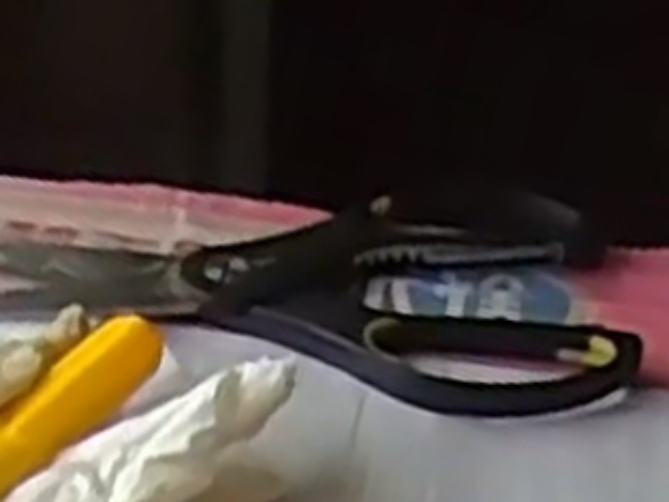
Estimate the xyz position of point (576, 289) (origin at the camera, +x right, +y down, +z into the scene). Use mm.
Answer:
(75, 12, 532)

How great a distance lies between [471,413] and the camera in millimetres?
468

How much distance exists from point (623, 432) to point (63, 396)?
157mm

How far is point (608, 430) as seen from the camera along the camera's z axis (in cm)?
47.3

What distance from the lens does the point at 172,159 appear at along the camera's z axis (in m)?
2.756

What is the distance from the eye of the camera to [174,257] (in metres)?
0.533

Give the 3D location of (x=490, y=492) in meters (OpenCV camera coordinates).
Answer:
(0.040, 0.062, 0.440)

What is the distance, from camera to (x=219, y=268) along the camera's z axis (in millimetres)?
508

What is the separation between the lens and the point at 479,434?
46.3cm

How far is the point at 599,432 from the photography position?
0.470 metres

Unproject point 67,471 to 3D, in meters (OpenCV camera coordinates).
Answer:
(-0.066, 0.054, 0.409)

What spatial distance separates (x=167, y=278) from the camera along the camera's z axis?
51.4 cm

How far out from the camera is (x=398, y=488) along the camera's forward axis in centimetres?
43.5
